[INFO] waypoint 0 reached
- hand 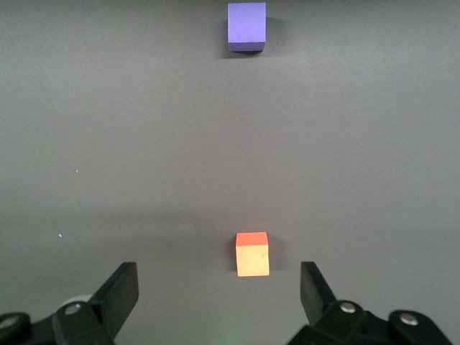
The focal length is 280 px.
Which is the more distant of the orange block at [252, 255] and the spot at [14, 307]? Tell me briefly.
The spot at [14, 307] is more distant.
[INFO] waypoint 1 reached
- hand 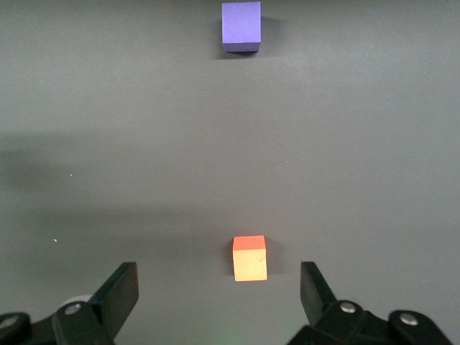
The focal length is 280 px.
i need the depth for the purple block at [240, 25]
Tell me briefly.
The depth is 44.3 centimetres.
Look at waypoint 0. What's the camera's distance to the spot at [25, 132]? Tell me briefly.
Roughly 55.4 centimetres.
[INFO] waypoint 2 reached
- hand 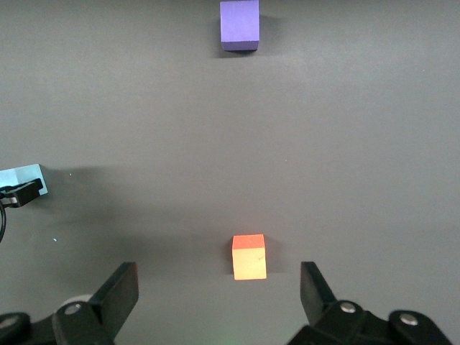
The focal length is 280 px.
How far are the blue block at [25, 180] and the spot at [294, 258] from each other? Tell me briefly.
Best guess: 54.2 centimetres.
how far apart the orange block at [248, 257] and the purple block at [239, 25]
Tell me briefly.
39.8 centimetres
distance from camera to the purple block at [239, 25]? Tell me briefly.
I'd say 44.3 centimetres.
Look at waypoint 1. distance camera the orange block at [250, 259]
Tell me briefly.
Around 51.4 centimetres.
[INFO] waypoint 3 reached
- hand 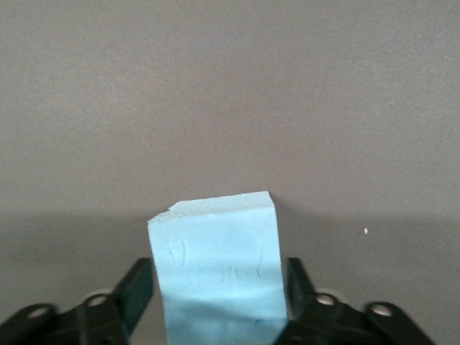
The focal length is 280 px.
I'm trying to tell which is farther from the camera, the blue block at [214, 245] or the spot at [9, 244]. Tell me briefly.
It would be the spot at [9, 244].
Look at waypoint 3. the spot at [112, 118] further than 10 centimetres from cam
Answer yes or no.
Yes
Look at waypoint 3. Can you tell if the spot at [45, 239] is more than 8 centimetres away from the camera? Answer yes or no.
Yes
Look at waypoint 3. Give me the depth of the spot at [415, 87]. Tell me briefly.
Close to 17.0 centimetres.
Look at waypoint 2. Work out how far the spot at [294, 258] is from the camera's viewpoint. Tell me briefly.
56.6 centimetres, roughly.
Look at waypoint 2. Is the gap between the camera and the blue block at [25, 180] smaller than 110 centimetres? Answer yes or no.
Yes
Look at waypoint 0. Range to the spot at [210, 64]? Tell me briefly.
About 51.6 centimetres from the camera.
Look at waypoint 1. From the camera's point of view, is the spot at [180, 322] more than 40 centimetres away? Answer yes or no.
Yes
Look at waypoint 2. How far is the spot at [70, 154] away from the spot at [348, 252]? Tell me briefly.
Straight line: 58.9 centimetres.
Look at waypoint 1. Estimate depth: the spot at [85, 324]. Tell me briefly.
It's roughly 9.7 centimetres from the lens.
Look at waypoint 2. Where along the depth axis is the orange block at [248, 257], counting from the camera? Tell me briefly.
I'd say 51.4 centimetres.
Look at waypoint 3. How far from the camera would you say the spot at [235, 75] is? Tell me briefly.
It's about 17.3 centimetres away.
